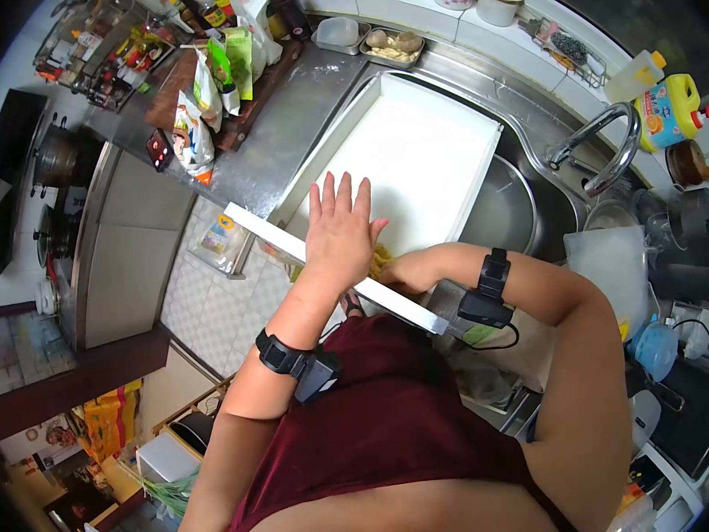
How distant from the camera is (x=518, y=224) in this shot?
1.944 ft

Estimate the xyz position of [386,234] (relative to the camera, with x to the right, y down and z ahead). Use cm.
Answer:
(6.0, -6.1, 52.1)

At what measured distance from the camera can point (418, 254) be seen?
0.391m

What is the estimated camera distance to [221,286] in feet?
4.912

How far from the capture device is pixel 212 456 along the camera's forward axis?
0.677ft

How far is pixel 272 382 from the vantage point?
278 mm

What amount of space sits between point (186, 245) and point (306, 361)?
5.388ft

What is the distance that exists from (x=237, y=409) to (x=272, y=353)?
0.282ft

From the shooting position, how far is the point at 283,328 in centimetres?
28.6

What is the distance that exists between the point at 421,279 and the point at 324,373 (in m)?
0.192

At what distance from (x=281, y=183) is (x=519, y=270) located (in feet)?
1.604

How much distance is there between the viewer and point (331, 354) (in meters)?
0.282

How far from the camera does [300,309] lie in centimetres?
28.8

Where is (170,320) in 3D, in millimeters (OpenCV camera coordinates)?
(-1330, 382, 1624)

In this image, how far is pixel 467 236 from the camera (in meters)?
0.682

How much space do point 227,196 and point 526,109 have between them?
0.729 m

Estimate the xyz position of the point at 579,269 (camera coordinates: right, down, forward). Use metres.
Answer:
(0.406, 0.002, 0.371)
